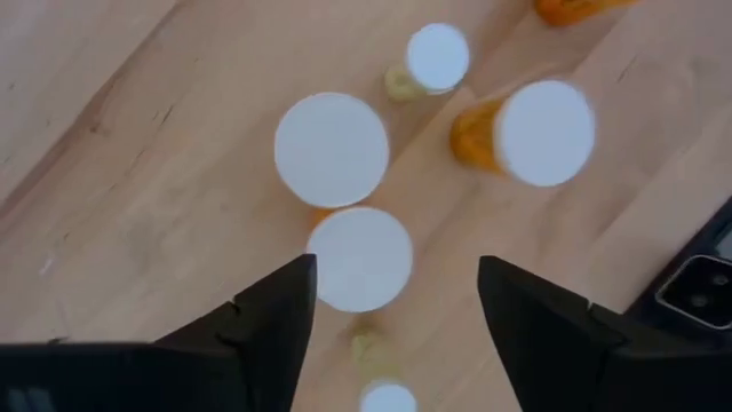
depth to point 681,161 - 27 cm
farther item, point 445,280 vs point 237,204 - point 445,280
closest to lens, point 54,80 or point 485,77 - point 54,80
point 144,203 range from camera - 21 cm
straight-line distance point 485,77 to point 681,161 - 16 cm
